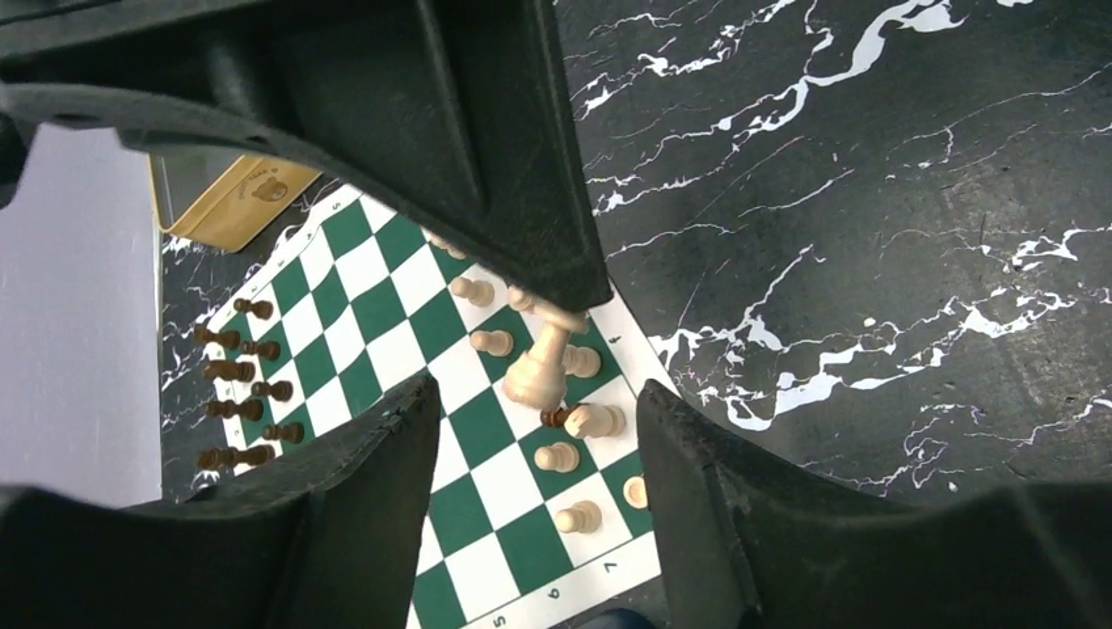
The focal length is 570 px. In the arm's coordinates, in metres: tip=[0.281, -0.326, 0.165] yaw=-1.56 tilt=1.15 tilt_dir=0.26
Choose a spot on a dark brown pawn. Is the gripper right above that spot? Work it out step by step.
Dark brown pawn: pixel (268, 389)
Spot straight below the gripper: (536, 387)
Gap right in the image ≈ -0.298 m
Gap up in the image ≈ 0.020 m
Image right, in the arm's axes = (cos(yaw), sin(yaw)) = (cos(-1.56), sin(-1.56)) = (0.011, -1.000)
Image up, in the arm's axes = (-sin(yaw), cos(yaw)) = (1.000, 0.011)
Move = gap right * image right + gap up * image up = -0.298 * (0.011, -1.000) + 0.020 * (1.000, 0.011) = (0.017, 0.298) m
Target = tip + move = (0.281, -0.326) + (0.017, 0.298) = (0.298, -0.028) m
Distance to move = sqrt(0.017^2 + 0.298^2) = 0.298 m
Lined up (within 0.02 m)? 0.298 >= 0.02, so no
